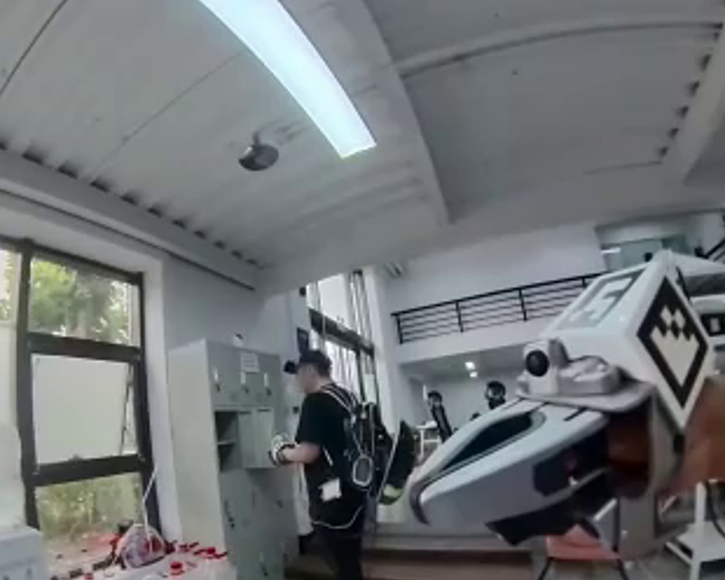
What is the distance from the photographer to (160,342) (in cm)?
233.3

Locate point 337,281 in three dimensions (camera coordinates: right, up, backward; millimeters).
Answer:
(-440, 158, -6627)

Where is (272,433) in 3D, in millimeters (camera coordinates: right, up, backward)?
(-613, -981, -2236)

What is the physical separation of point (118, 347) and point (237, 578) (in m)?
1.916

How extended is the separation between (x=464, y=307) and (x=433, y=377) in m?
2.177

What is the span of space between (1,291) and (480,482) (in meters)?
2.655

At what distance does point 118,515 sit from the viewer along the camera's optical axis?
1.686 metres

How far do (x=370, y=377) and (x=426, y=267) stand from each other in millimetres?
2932

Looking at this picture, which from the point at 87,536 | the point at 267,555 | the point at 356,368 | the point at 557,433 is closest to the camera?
the point at 557,433

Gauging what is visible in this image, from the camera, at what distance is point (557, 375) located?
20.7 cm

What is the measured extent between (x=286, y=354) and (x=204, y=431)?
1.873 m

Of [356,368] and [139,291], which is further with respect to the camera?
[356,368]

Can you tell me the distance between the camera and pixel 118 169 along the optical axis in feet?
6.545

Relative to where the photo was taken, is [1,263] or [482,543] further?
[482,543]

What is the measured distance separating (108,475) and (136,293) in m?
1.462

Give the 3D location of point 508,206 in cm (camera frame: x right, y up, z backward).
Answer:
(115.5, 69.2, -292.0)

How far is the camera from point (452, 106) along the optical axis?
215.5 centimetres

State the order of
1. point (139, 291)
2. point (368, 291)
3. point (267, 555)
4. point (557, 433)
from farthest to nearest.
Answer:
point (368, 291) → point (139, 291) → point (267, 555) → point (557, 433)

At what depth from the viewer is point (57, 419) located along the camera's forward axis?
1.589 metres

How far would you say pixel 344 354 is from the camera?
613.2cm

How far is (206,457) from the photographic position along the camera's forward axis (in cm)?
190.7

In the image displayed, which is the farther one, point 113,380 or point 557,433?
point 113,380

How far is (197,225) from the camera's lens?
2773 mm
